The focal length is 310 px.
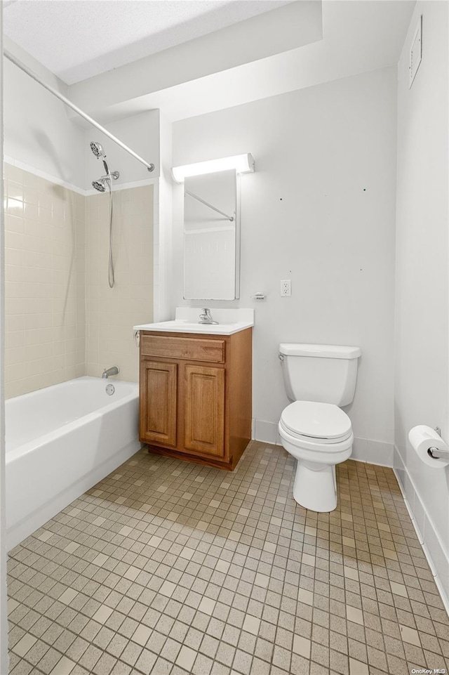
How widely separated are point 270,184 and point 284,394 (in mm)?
1469

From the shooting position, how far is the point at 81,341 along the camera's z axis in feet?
8.69

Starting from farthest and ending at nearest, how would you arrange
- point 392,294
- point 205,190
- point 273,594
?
point 205,190
point 392,294
point 273,594

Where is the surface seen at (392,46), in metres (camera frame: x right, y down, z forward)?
(0.93, -1.61, 1.70)

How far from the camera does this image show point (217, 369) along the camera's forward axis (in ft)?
5.91

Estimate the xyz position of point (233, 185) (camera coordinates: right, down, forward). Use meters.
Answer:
(0.07, -1.08, 2.19)

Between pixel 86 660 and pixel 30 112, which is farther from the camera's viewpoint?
pixel 30 112

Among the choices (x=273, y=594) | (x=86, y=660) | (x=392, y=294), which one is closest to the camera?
(x=86, y=660)

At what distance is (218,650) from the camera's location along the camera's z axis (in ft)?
3.02

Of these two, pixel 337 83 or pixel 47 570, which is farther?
pixel 337 83

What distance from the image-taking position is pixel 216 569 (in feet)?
3.92

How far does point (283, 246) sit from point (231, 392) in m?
1.06

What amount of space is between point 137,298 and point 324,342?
1.48 meters

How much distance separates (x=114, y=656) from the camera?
0.90m

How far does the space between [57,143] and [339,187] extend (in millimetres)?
2087

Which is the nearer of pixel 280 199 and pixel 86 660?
pixel 86 660

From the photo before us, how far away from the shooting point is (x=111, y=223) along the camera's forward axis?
248 cm

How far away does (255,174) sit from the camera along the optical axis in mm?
2172

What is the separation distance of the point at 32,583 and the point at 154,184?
2.41 meters

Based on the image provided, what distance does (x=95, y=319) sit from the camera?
2.65m

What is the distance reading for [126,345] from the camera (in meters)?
2.55

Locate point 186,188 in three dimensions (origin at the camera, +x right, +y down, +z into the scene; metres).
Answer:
(-0.29, -1.13, 2.34)

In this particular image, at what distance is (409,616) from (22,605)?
4.24 ft
